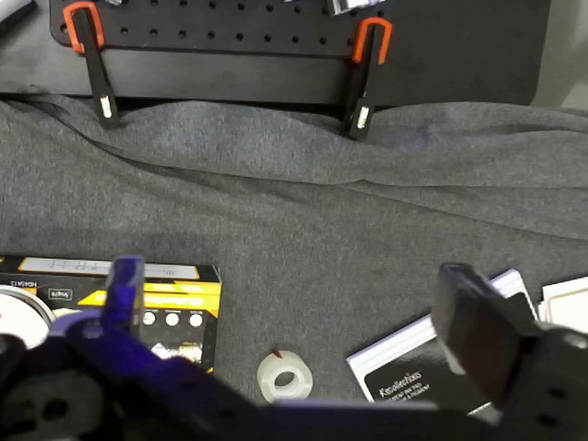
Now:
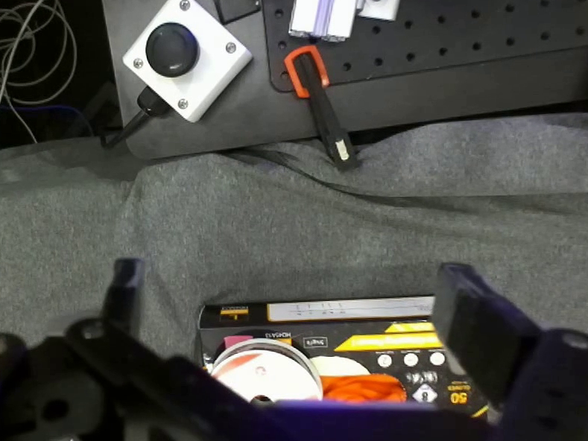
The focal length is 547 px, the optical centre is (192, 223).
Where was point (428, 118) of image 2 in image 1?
[194, 96]
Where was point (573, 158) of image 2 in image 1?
[305, 150]
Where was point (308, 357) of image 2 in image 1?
[50, 309]
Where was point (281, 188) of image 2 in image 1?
[52, 141]
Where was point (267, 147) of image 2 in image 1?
[42, 98]
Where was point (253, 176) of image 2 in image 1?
[25, 124]
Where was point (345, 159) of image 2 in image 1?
[108, 117]
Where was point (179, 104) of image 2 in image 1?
out of view
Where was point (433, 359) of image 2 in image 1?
[168, 319]
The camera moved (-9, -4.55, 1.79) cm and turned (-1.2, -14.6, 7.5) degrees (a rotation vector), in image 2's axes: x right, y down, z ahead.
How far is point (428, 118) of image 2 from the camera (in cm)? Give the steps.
Match in image 1: (194, 96)
Lens distortion: small
With the camera's turn undone = (194, 96) rotated by (1.2, 14.6, -7.5) degrees = (318, 71)
Parallax in x = 318 − 428 = -110 px
Pixels from centre = 318 − 192 = 126 px
Depth = (focal length × move right − pixels from centre × move ahead) ÷ parallax = (547 × (-9) − 126 × 1.79) ÷ (-110) = (-4923 − 225.54) ÷ (-110) = -5148.54 ÷ (-110) = 46.8 cm
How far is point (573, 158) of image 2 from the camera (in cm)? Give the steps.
Match in image 1: (305, 150)
Lens distortion: small
With the camera's turn undone = (305, 150) rotated by (1.2, 14.6, -7.5) degrees = (449, 106)
Parallax in x = 449 − 573 = -124 px
Pixels from centre = 449 − 192 = 257 px
Depth = (focal length × move right − pixels from centre × move ahead) ÷ parallax = (547 × (-9) − 257 × 1.79) ÷ (-124) = (-4923 − 460.03) ÷ (-124) = -5383.03 ÷ (-124) = 43.4 cm
